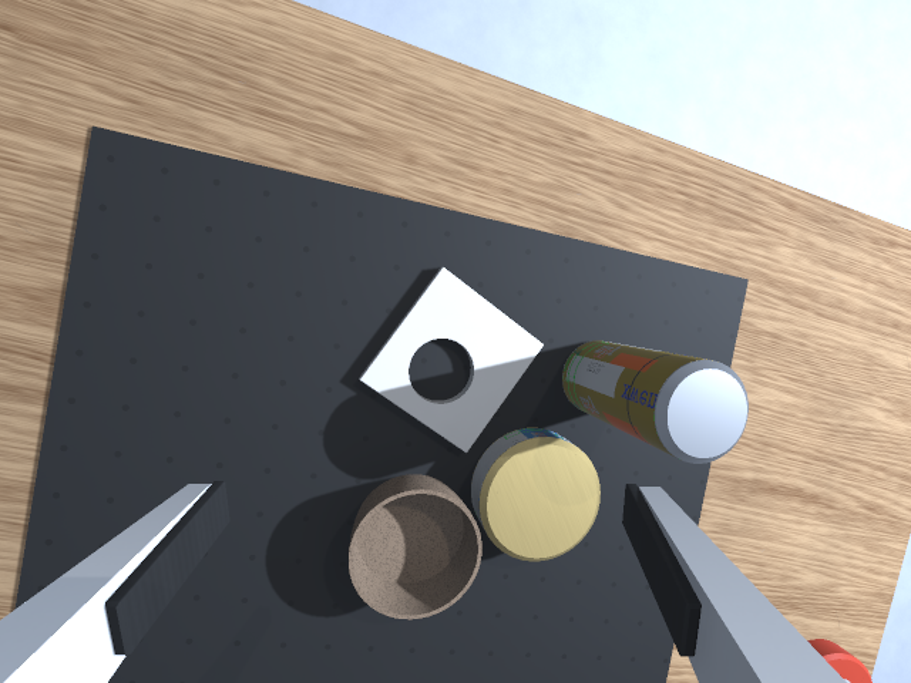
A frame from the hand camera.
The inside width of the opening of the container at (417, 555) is 0.078 m.
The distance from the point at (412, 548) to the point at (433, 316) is 0.159 m.
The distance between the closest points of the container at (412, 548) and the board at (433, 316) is 0.026 m.
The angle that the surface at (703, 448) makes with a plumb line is 90 degrees.
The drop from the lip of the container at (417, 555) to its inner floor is 0.035 m.
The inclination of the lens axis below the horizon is 79 degrees.
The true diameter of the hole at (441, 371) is 0.044 m.
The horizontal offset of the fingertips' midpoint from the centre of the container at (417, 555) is 0.118 m.
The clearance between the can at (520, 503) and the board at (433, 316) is 0.012 m.
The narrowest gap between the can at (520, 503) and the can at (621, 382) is 0.023 m.
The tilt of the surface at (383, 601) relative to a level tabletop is 87 degrees.
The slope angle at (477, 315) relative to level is 0 degrees.
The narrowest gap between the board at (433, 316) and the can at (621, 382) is 0.023 m.
